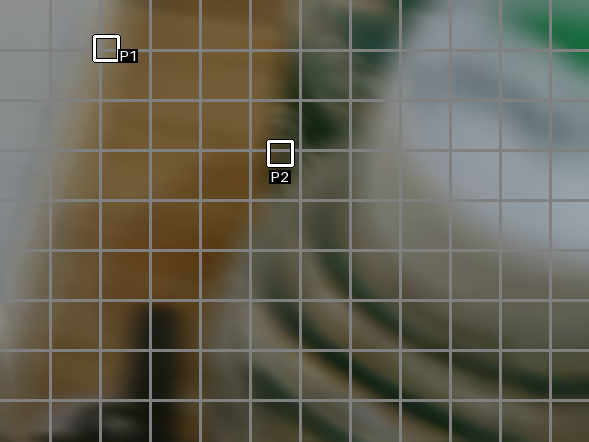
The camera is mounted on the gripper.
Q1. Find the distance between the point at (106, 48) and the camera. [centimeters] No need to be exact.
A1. Looks like 31 centimeters.

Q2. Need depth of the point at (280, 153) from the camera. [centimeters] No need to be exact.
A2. 24 centimeters or so.

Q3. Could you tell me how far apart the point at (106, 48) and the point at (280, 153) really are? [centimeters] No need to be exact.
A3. Straight line: 9 centimeters.

